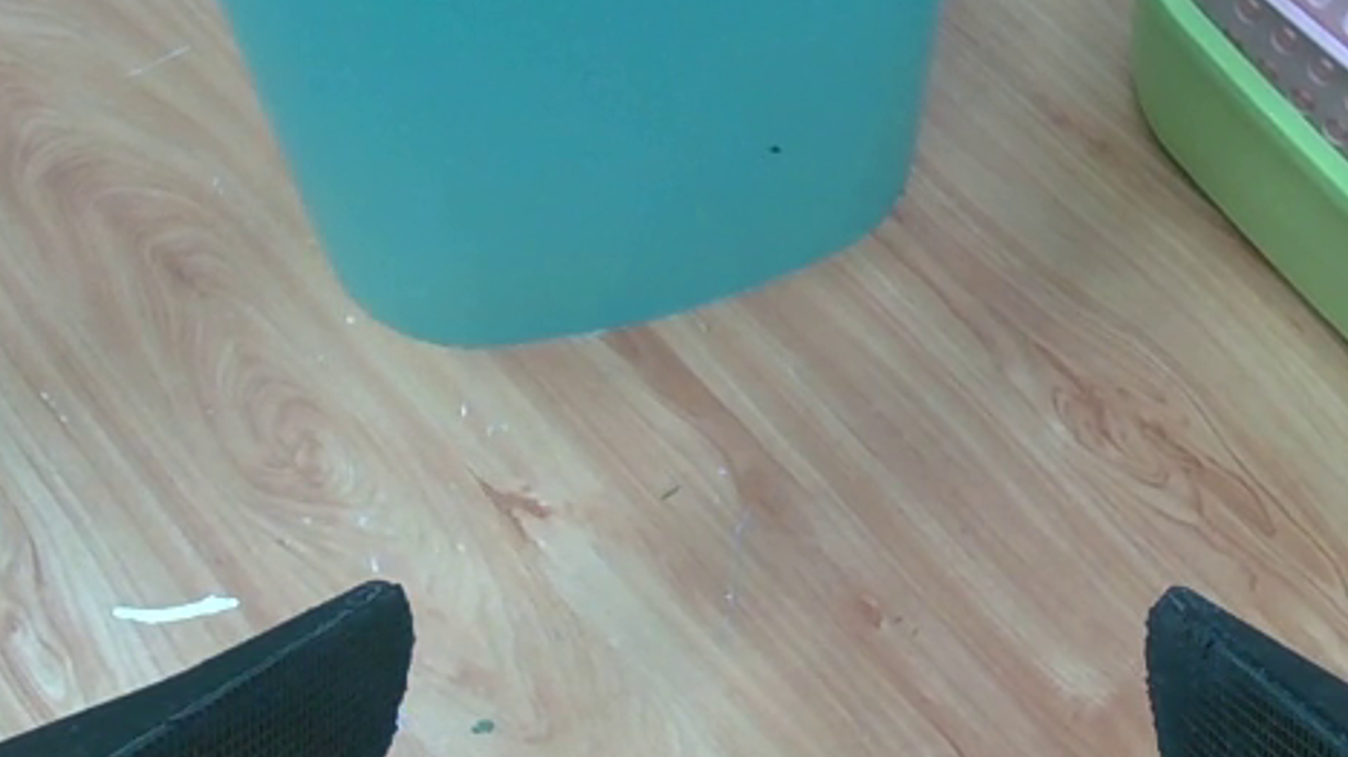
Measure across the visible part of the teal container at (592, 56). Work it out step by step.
Actual size ≈ 18.1 cm
Endpoints: (243, 56), (930, 56)
Size in pixels = 930 - 243 = 687 px
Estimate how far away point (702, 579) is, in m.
0.374
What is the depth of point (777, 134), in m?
0.347
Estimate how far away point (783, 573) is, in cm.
37.7
